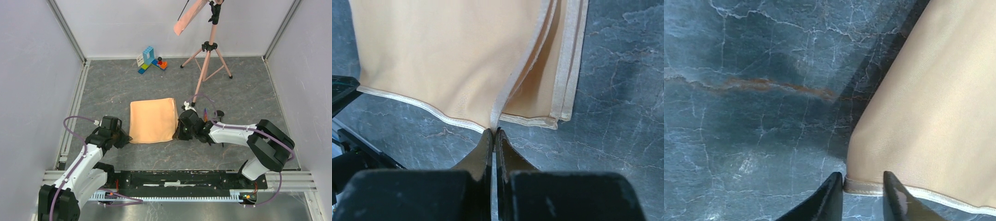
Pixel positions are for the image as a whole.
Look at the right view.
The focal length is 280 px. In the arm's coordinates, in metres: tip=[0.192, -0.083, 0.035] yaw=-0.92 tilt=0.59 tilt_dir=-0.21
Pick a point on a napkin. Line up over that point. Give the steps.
Napkin: pixel (987, 97)
Where the gripper would land: (850, 165)
Gap right in the picture ≈ 0.114 m
Gap up in the picture ≈ 0.019 m
Picture right, in the arm's axes = (cos(yaw), sin(yaw)) = (cos(-0.92), sin(-0.92)) = (0.606, -0.796)
Picture up, in the arm's axes = (-sin(yaw), cos(yaw)) = (0.796, 0.606)
Move = gap right × picture right + gap up × picture up = 0.114 × (0.606, -0.796) + 0.019 × (0.796, 0.606) = (0.084, -0.079) m
New position = tip + move = (0.192, -0.083) + (0.084, -0.079) = (0.276, -0.162) m
Length of the move = √(0.084² + (-0.079)²) = 0.115 m
Lined up to begin with (within 0.02 m)? 0.115 ≥ 0.02, so no
